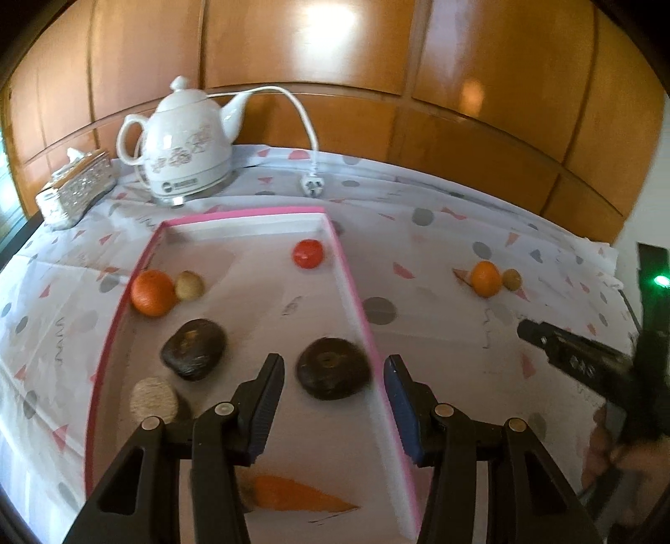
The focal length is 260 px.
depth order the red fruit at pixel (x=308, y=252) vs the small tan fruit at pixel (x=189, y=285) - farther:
red fruit
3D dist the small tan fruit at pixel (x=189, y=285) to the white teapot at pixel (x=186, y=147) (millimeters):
220
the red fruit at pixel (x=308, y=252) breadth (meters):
0.030
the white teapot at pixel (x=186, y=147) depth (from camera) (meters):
0.263
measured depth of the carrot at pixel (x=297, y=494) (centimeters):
10.0
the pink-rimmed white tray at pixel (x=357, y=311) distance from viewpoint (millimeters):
174
